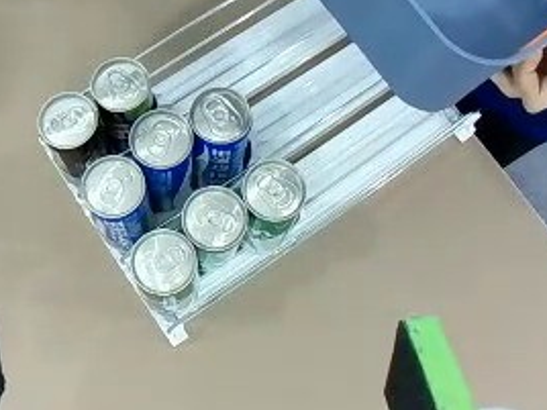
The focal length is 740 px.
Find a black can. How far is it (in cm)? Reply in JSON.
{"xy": [68, 119], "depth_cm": 62.0}
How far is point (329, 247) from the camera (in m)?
0.700
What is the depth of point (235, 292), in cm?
68.7
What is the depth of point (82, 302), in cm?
68.9
